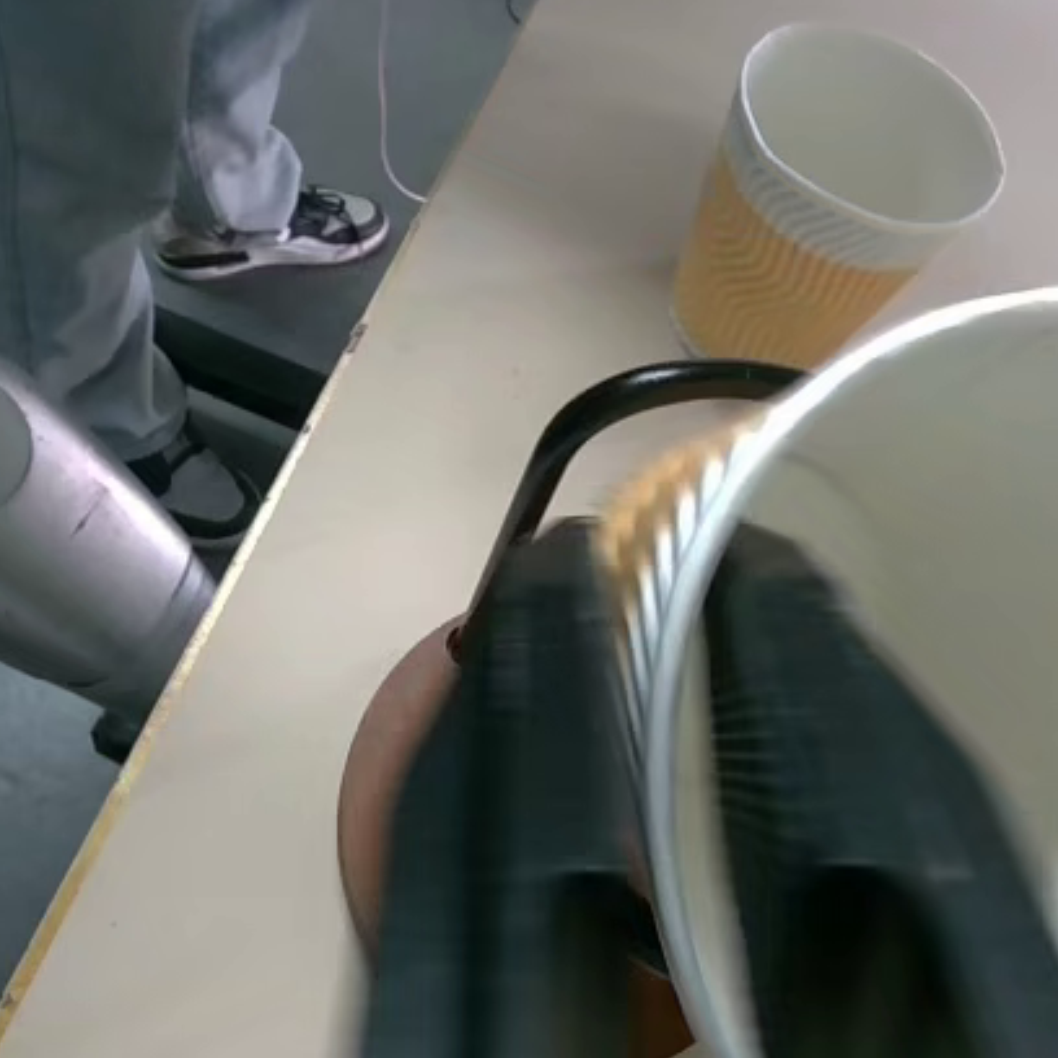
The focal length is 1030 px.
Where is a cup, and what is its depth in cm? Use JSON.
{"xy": [859, 162], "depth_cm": 27.7}
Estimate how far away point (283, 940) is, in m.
0.211
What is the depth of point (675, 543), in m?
0.079
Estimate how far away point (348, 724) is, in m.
0.234
